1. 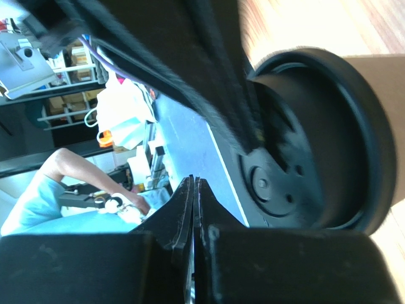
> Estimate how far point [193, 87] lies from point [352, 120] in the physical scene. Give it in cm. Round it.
6
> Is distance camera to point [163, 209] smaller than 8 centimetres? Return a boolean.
false
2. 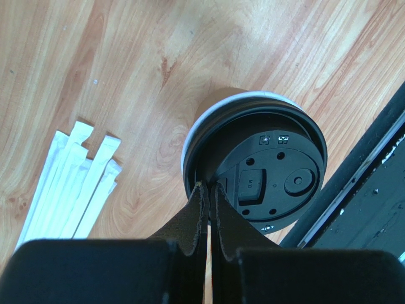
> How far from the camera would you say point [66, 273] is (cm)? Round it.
3
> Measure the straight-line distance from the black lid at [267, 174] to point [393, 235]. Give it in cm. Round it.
28
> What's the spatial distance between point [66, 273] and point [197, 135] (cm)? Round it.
12
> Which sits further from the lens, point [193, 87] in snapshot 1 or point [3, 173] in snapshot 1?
point [3, 173] in snapshot 1
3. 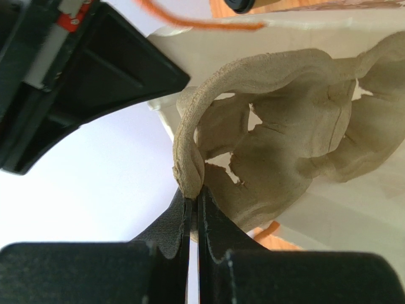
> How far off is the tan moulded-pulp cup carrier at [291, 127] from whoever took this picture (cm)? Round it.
16
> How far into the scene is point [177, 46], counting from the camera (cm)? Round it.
18
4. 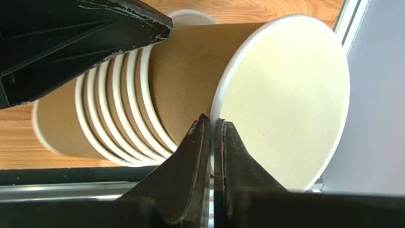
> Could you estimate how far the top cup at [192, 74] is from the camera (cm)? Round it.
16
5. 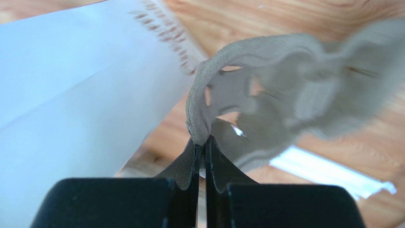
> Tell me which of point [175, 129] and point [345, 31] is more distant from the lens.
point [175, 129]
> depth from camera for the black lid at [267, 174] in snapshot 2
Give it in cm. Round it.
15
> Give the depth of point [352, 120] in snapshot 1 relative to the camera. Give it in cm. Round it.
9
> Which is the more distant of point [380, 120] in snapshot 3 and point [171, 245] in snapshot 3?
point [380, 120] in snapshot 3
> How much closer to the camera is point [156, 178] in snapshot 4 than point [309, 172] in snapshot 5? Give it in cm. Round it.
24
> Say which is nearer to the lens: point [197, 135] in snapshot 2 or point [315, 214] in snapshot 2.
point [197, 135] in snapshot 2
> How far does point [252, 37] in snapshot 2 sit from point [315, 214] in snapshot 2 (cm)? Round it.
21
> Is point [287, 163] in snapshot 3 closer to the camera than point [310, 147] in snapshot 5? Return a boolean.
true
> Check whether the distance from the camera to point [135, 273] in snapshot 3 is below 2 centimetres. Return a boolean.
false
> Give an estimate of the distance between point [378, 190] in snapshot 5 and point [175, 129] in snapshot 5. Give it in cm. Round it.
33
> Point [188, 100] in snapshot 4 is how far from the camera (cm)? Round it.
16
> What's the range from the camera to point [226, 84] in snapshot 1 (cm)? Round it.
9
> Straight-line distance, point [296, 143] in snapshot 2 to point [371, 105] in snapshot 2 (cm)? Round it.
18
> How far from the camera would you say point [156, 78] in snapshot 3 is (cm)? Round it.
18
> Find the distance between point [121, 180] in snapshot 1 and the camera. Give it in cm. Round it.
107
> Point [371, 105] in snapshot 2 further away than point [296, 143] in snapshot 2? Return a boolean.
true
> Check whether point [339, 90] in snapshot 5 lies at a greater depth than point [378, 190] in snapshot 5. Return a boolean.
false
